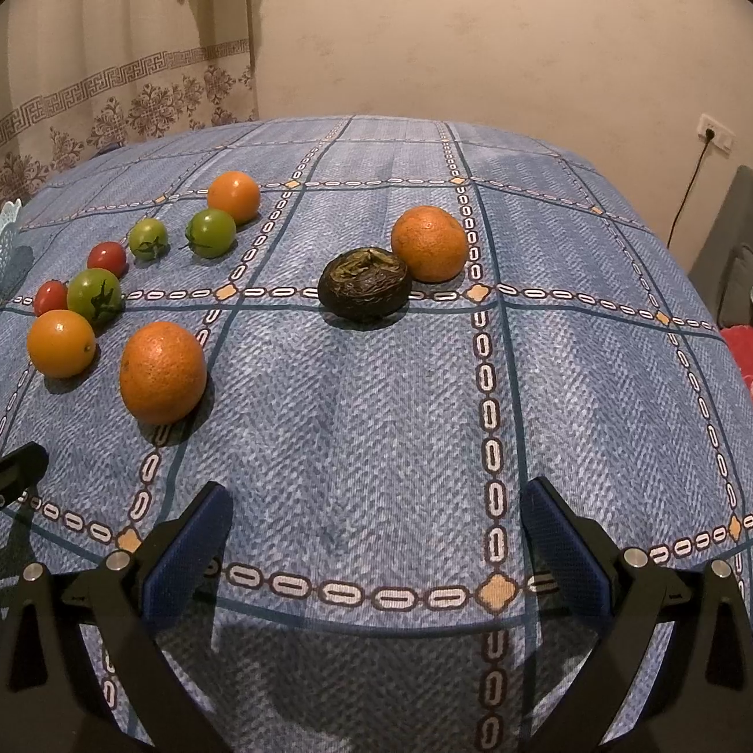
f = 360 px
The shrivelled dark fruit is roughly 4.0cm across.
